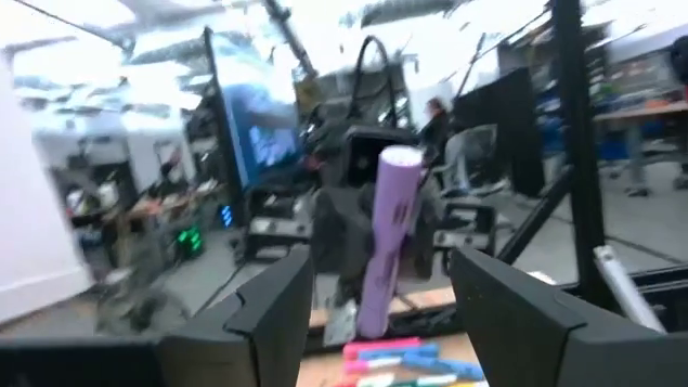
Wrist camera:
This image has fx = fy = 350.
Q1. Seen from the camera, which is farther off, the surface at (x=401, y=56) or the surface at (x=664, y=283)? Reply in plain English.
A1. The surface at (x=401, y=56) is further away.

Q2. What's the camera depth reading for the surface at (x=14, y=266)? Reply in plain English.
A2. Roughly 0.18 metres.

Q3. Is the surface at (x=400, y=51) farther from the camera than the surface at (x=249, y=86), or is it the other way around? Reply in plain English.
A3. The surface at (x=400, y=51) is deeper.

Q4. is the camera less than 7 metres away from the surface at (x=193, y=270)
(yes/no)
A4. yes

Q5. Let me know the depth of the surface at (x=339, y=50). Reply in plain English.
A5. I'd estimate 4.63 metres.

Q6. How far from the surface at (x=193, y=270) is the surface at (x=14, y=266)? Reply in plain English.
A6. Roughly 4.35 metres in a straight line.

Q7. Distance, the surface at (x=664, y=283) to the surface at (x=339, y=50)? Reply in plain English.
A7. Somewhere around 4.59 metres.

